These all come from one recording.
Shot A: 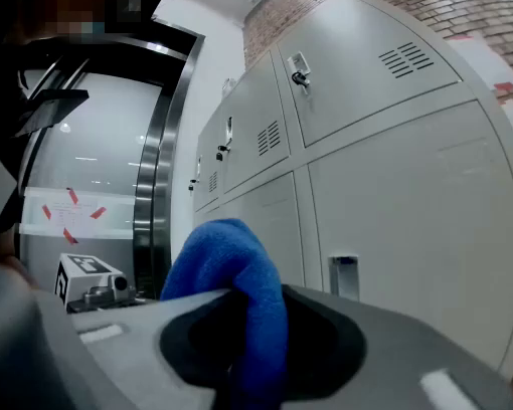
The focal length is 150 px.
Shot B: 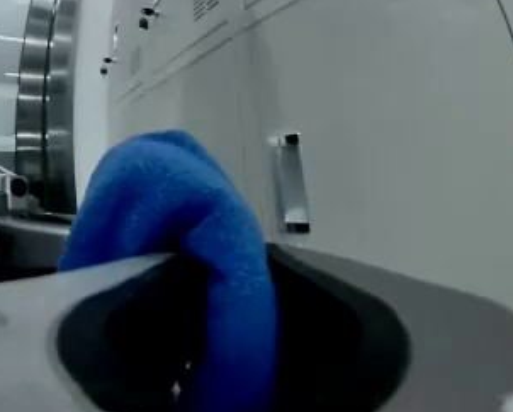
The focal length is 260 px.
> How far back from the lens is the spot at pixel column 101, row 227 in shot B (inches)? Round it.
About 4 inches.
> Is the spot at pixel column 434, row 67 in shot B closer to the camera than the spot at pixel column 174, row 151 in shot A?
Yes.
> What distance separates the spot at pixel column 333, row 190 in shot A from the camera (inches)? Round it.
About 8 inches.
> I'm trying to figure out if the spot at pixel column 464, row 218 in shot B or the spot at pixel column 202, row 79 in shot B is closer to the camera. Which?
The spot at pixel column 464, row 218 in shot B.
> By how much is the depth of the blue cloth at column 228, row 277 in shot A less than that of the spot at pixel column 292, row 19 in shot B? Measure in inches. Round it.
6 inches.
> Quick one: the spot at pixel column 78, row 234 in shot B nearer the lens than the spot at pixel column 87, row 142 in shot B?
Yes.
